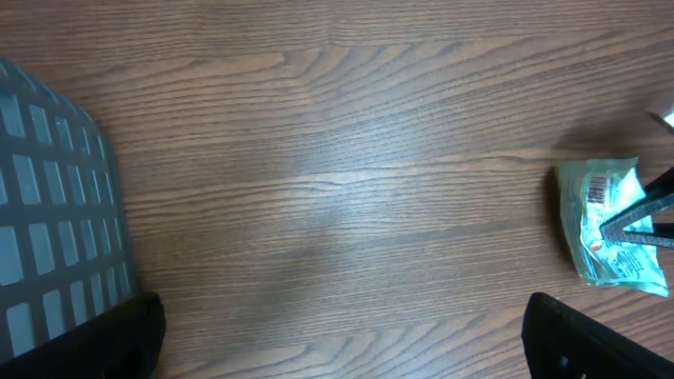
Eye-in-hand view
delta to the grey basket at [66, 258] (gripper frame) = left 16.2 cm / down 5.3 cm / forward 9.3 cm
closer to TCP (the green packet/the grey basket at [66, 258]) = the grey basket
